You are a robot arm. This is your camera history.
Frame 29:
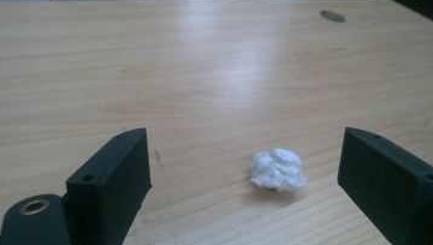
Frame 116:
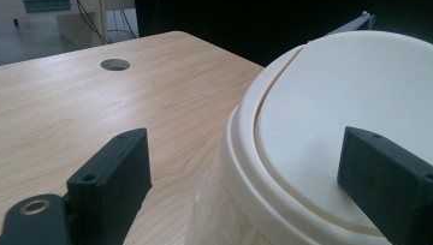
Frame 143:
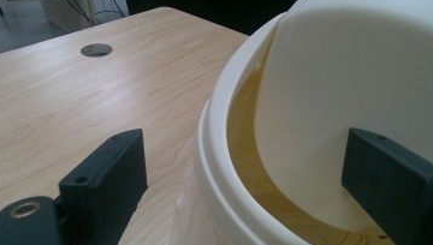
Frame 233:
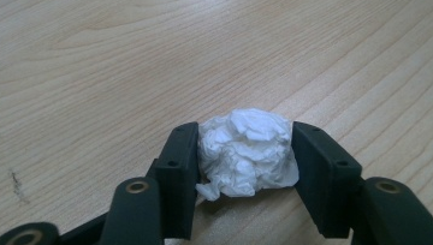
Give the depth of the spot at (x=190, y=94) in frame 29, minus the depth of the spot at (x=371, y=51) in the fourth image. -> 12.4 centimeters
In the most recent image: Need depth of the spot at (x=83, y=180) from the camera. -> 10.8 centimeters
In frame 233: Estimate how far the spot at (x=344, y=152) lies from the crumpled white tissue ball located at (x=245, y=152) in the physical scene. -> 2.9 centimeters
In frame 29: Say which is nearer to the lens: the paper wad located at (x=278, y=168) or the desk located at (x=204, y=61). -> The paper wad
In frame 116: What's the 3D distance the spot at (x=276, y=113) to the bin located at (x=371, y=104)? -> 4.3 centimeters
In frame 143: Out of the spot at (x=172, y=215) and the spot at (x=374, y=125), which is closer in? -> The spot at (x=374, y=125)
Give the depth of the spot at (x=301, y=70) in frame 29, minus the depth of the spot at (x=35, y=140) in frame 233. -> 21.1 centimeters
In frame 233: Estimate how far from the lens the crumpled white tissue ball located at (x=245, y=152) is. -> 8.3 centimeters
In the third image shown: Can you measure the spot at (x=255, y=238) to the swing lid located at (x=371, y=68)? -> 7.4 centimeters
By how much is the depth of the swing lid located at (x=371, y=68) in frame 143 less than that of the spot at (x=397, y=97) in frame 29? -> 22.0 centimeters
